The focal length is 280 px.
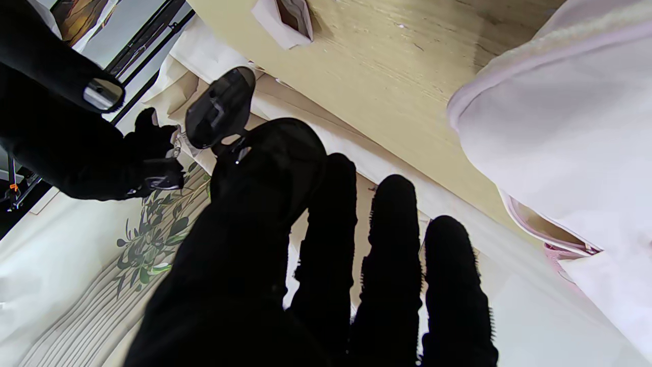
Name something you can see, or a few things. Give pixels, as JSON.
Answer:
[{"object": "free lens", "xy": [220, 108]}]

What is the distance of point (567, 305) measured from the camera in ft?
1.305

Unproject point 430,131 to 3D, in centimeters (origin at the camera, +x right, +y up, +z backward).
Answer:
(16.3, 8.1, -39.3)

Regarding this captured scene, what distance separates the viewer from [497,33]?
201mm

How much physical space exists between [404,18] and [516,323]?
444 millimetres

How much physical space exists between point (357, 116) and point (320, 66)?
127 mm

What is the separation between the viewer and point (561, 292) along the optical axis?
0.405 meters

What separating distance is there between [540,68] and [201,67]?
1.144 metres

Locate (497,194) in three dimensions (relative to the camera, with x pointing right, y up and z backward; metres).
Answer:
(0.266, -0.009, -0.404)

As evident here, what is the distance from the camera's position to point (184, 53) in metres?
1.058

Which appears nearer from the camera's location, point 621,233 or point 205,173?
point 621,233

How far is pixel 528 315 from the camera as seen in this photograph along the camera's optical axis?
407 millimetres

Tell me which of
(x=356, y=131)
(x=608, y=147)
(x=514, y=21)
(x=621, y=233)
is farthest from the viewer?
(x=356, y=131)

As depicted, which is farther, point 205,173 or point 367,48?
point 205,173

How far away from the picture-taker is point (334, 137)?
638 mm

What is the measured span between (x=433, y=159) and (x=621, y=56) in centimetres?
38.8

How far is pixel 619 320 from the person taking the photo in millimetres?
263

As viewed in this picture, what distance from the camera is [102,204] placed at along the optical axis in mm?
758
